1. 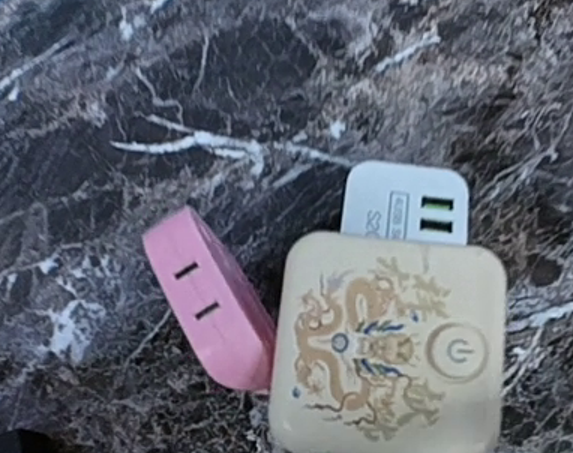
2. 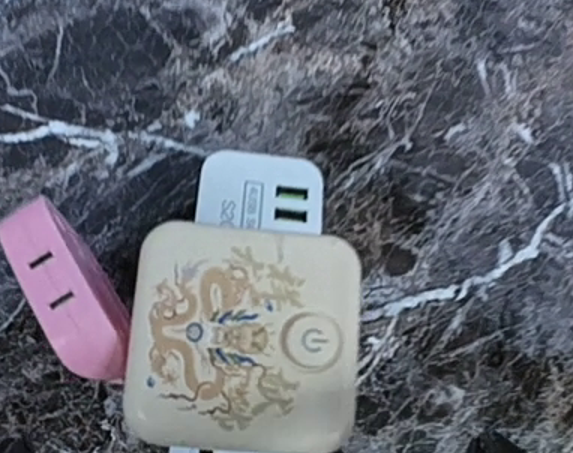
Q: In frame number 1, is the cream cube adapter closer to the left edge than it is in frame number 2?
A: No.
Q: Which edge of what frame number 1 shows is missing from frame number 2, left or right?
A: Left.
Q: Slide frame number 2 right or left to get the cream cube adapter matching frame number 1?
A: Right.
